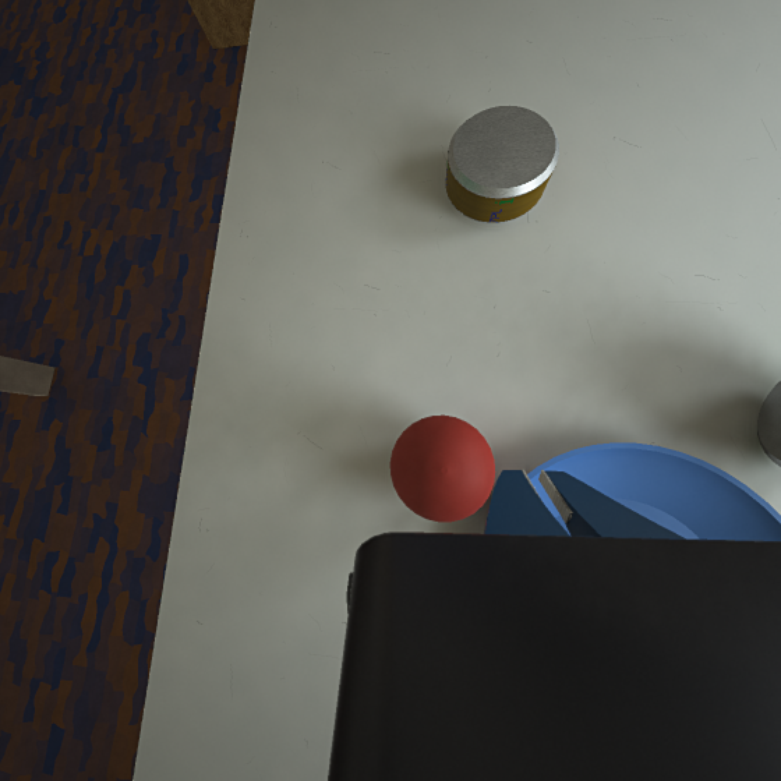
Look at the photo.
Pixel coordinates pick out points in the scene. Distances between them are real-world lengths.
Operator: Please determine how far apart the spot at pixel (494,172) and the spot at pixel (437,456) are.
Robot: 22.0 centimeters
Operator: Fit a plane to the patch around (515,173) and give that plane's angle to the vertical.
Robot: 90°
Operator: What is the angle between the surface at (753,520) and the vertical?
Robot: 60°
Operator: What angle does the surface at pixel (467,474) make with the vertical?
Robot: 67°
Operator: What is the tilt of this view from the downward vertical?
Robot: 13°
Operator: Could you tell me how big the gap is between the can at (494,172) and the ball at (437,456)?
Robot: 17.3 centimeters
